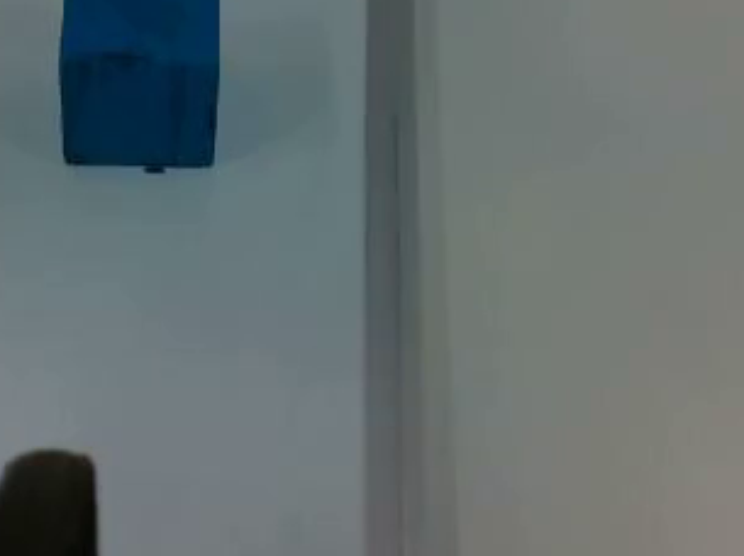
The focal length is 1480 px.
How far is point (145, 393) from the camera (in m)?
0.427
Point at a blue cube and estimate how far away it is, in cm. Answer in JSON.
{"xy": [142, 10], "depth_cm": 45.7}
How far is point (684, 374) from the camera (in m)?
0.433
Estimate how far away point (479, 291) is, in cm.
45.3
